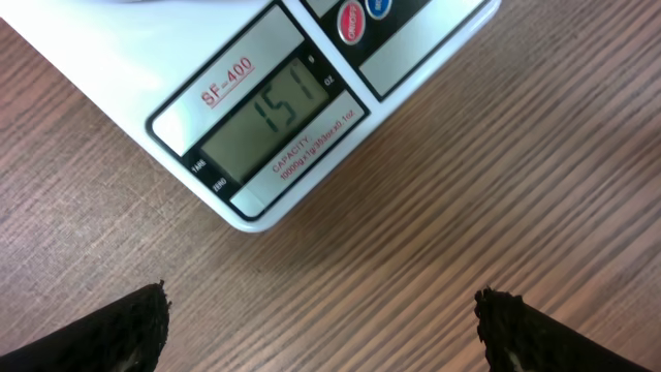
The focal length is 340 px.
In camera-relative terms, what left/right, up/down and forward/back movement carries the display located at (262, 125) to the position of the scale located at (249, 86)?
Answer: 0.4 cm to the left, then 1.4 cm up, then 0.5 cm back.
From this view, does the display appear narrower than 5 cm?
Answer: Yes.
